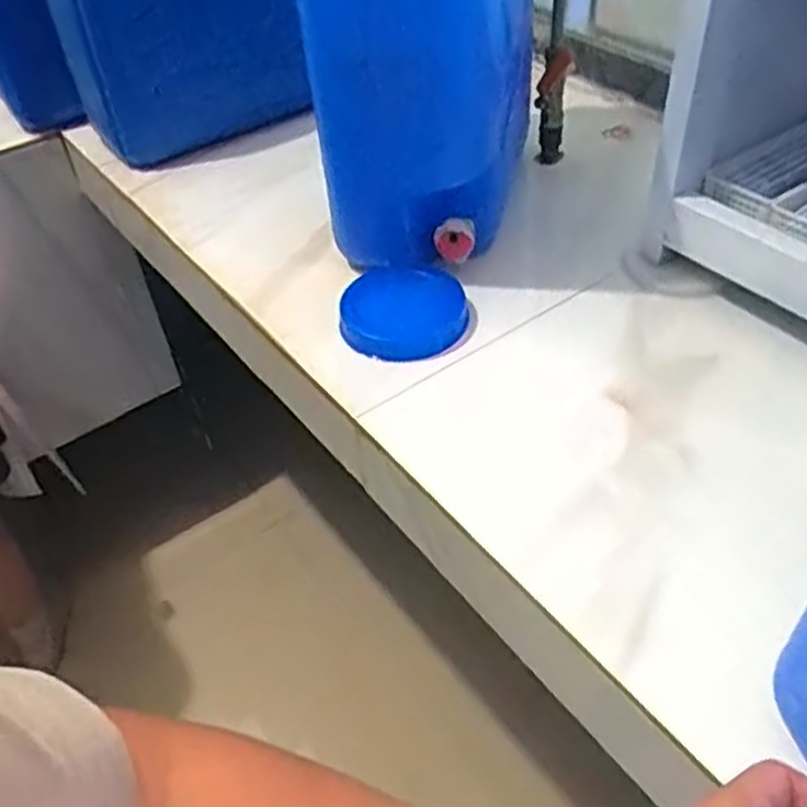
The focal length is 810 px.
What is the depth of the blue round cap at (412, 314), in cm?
78.2
